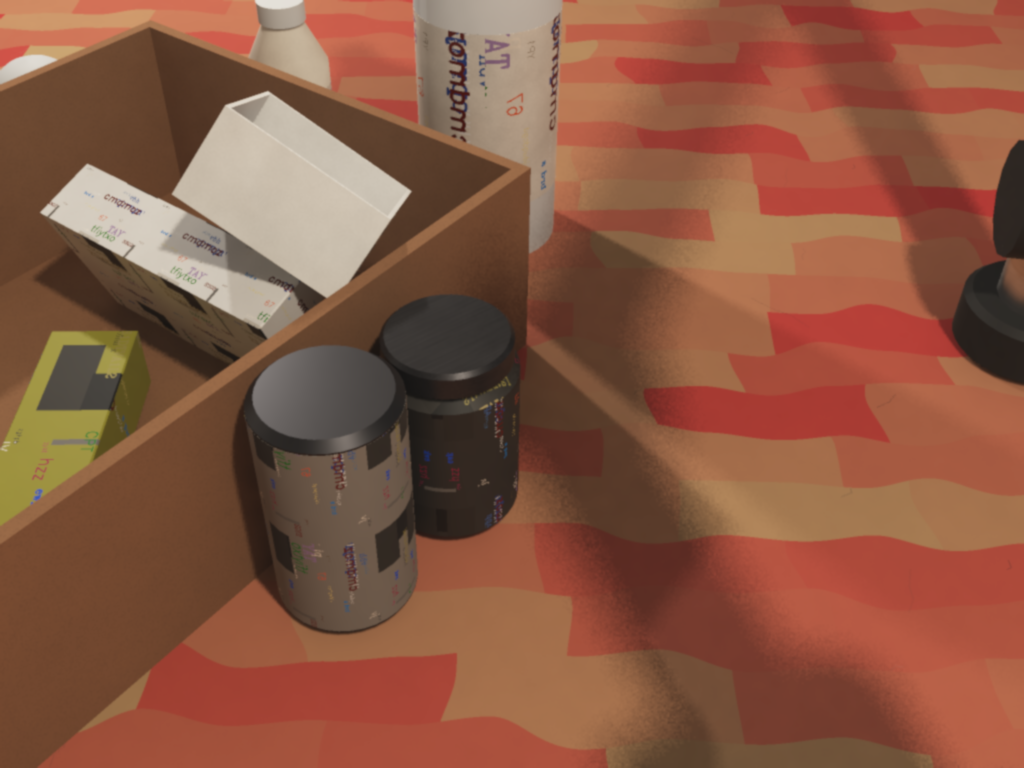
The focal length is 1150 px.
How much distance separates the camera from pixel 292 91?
0.680m

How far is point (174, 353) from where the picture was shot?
67.2 centimetres

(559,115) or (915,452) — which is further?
(559,115)

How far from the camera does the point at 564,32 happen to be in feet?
3.313

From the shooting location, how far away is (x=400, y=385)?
477 millimetres

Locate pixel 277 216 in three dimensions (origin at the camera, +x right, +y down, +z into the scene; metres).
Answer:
(-0.111, -0.079, 0.547)

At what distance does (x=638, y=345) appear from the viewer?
687mm

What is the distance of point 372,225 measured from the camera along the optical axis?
547mm

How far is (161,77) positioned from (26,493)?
33.5cm

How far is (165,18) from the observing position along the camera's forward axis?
1023mm

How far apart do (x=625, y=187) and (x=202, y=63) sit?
0.977ft

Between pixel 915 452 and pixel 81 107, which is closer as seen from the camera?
pixel 915 452

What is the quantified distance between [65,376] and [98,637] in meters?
0.170

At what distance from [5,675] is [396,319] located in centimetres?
21.8

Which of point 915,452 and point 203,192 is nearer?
point 203,192

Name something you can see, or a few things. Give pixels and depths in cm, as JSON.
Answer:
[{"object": "jar", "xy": [458, 409], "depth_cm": 51.2}, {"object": "bin", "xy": [291, 191], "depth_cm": 54.3}]

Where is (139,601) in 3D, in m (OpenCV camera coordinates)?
(-0.157, 0.092, 0.487)

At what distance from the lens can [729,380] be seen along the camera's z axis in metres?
0.664
